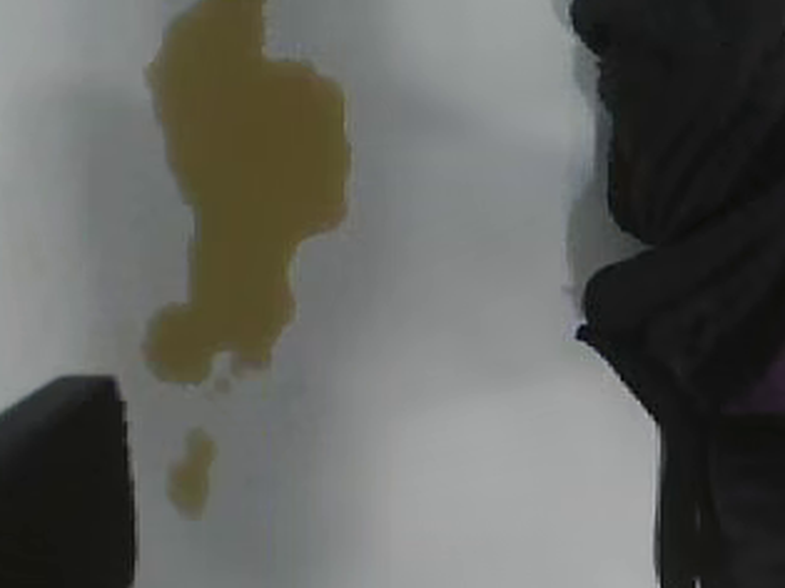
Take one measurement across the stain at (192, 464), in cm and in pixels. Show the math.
Physical size ≈ 1.8 cm
Endpoints: (183, 513), (199, 430)
Size in the image = √((199 − 183)² + (513 − 430)²) = 85 px
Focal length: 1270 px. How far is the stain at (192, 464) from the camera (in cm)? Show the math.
Distance from the camera = focal length × physical size ÷ size in the image = 1270 × 1.8 ÷ 85 = 26.9 cm
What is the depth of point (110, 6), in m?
0.303
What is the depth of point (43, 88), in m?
0.305
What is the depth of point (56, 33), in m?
0.305
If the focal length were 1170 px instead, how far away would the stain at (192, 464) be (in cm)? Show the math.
Distance from the camera = focal length × physical size ÷ size in the image = 1170 × 1.8 ÷ 85 = 24.8 cm
